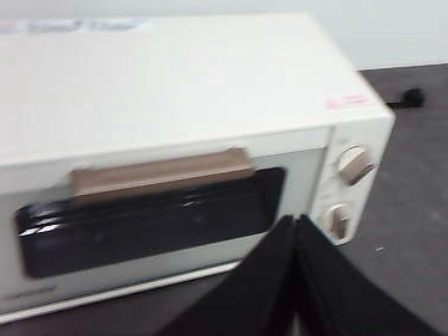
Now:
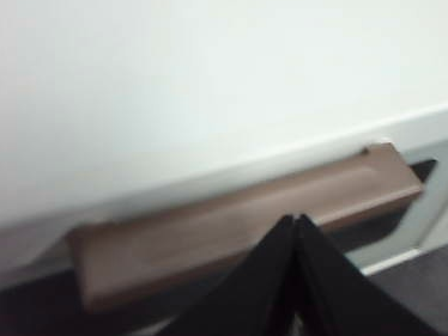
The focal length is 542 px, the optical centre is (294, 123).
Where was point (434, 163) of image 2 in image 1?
[284, 170]
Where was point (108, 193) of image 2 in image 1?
[93, 150]
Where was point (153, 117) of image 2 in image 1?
[119, 124]
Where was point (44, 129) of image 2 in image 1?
[68, 125]
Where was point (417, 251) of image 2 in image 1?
hidden
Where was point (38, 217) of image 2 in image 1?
[61, 157]
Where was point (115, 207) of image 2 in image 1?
[96, 158]
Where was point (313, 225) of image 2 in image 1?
on the gripper
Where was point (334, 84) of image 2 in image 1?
[216, 116]
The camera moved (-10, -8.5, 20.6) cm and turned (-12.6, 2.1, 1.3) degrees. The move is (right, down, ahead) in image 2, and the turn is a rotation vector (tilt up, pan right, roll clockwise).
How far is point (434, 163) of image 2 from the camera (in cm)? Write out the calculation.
Match in image 1: (284, 170)
Lens distortion: small
Corrected for the turn = (284, 170) rotated by (12.6, -2.1, -1.3) degrees = (264, 51)
Shift in x = 264 - 434 = -170 px
Pixels from centre = 264 - 294 = -30 px
Depth = (focal length · move right - pixels from centre · move ahead) / shift = (542 · (-10) - (-30) · 20.6) / (-170) = (-5420 - (-618)) / (-170) = -4802 / (-170) = 28.2 cm
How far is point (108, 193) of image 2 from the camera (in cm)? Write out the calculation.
Match in image 1: (93, 150)
Lens distortion: small
Corrected for the turn = (93, 150) rotated by (12.6, -2.1, -1.3) degrees = (67, 34)
Shift in y = 34 - 193 = -159 px
Pixels from centre = 34 - 123 = -89 px
Depth = (focal length · move down - pixels from centre · move ahead) / shift = (542 · (-8.5) - (-89) · 20.6) / (-159) = (-4607 - (-1833.4)) / (-159) = -2773.6 / (-159) = 17.4 cm
